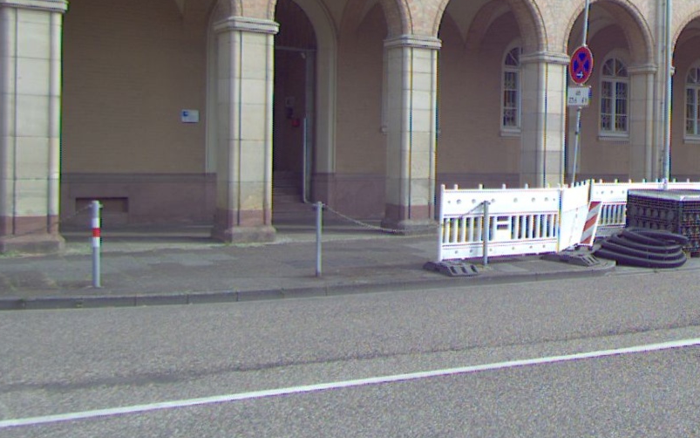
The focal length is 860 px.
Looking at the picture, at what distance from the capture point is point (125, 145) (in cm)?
1655

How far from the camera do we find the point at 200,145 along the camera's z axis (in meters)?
17.1

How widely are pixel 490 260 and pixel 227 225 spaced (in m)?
4.51

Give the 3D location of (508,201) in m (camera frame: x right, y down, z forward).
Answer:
(2.27, -0.23, 12.19)

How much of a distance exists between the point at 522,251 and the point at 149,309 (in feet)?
18.7

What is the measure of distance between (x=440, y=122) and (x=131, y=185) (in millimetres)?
6634

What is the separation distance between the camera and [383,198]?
630 inches

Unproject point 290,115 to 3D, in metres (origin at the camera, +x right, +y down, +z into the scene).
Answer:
(-1.20, -2.15, 19.04)

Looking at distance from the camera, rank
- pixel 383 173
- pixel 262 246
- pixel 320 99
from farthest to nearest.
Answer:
1. pixel 320 99
2. pixel 383 173
3. pixel 262 246

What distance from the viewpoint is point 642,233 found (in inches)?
506

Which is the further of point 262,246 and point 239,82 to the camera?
point 239,82

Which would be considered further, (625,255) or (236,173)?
(236,173)

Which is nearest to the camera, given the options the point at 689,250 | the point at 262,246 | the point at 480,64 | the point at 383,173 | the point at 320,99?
the point at 262,246

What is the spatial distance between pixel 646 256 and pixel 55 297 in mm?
8035

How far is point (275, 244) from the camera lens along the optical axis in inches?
513

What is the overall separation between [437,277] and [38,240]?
566 centimetres

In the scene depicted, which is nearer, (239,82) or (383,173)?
(239,82)

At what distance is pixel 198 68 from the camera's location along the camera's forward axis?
55.7 ft

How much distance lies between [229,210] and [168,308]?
532 cm

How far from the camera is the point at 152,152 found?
55.0 ft

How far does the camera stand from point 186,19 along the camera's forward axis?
1679 cm

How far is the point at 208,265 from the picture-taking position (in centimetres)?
1125

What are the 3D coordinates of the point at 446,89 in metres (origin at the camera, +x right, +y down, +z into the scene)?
(2.18, -2.81, 19.38)
